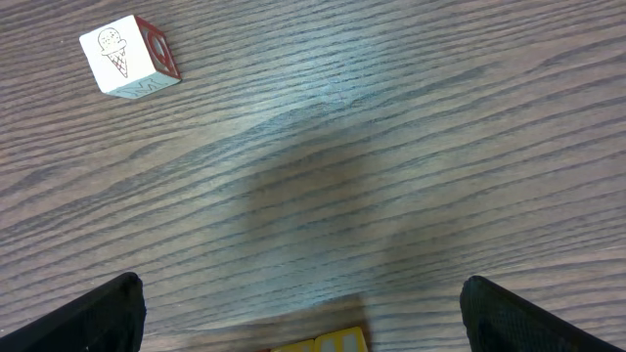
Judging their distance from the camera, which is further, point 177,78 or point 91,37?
point 177,78

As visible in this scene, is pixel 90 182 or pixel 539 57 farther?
pixel 90 182

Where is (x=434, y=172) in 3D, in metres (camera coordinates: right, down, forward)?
(0.072, -0.001, 0.183)

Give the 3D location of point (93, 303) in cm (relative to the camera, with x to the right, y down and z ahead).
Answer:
(-5.1, 3.0, 7.4)

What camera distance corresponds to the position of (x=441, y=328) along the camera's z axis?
19.5 cm

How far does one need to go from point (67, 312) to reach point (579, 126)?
23.8 centimetres

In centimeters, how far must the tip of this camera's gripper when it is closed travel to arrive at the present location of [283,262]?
10.3

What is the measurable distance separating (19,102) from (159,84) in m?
0.094

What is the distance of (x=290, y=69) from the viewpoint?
0.180 m

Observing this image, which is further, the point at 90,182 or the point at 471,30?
the point at 90,182

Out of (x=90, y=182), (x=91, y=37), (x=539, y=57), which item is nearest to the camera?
(x=91, y=37)

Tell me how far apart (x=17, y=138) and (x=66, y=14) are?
81 mm

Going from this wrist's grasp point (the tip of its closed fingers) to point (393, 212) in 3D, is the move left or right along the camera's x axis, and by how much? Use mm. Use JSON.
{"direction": "right", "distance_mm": 49}

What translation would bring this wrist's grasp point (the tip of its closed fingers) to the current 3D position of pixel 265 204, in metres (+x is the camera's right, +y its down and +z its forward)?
(-0.026, -0.017, 0.096)

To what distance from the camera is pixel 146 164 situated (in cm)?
19.1

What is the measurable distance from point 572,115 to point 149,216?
254mm

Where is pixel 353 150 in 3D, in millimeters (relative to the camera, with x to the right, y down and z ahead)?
(25, -14, 184)

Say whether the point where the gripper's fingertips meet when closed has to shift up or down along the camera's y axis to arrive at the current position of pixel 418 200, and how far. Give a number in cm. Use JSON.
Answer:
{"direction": "up", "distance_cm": 1.9}

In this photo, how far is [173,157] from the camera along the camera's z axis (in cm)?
19.0

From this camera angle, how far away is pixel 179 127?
18.7 cm

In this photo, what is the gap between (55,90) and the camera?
18.8 cm

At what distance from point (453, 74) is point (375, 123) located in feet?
0.166

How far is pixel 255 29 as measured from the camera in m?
0.178

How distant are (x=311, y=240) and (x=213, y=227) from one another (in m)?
0.060

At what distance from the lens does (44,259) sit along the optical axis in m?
0.202

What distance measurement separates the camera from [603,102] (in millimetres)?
174

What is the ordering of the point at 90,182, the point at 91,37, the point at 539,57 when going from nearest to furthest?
the point at 91,37 < the point at 539,57 < the point at 90,182
